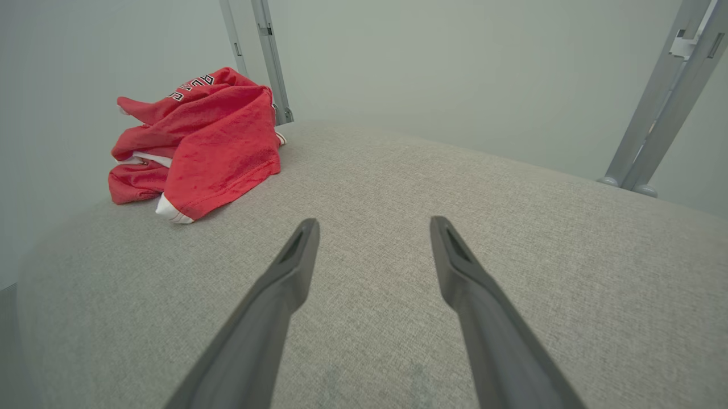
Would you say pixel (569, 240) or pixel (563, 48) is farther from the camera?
pixel (563, 48)
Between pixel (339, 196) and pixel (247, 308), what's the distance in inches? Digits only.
9
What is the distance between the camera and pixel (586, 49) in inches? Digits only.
19
